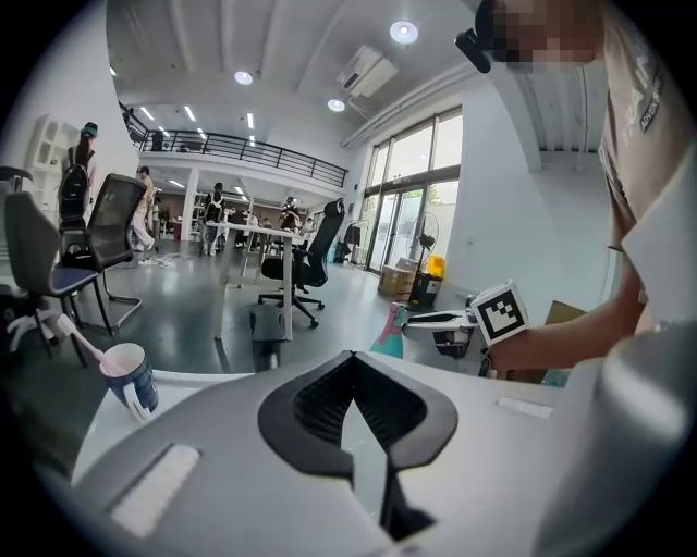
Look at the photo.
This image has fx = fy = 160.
Is the spray bottle at (389,334) farther from the camera than point (358,291), or is it the other way around? Answer in a sentence. Answer: In terms of distance to the camera, between the spray bottle at (389,334) and point (358,291) the larger belongs to point (358,291).
I want the one farther from the camera, point (469,276) or point (367,261). Answer in a sentence. Answer: Between point (469,276) and point (367,261), the one lying at greater depth is point (367,261).
Okay, point (355,236) versus point (351,318): which one's closer to the camera? Answer in a sentence. Answer: For point (355,236) versus point (351,318), closer to the camera is point (351,318).
I want to know how far point (273,153) is from the camera. Tell me briefly. Answer: Point (273,153) sits 4.5 m from the camera.
how far away is point (394,182) from the camera in this shot
Tell me briefly. Answer: From the lens, point (394,182) is about 4.0 m away.
Compute the norm of the vector from point (358,291) to the spray bottle at (389,334). Answer in a sentence. Answer: The straight-line distance between point (358,291) and the spray bottle at (389,334) is 2.4 m.
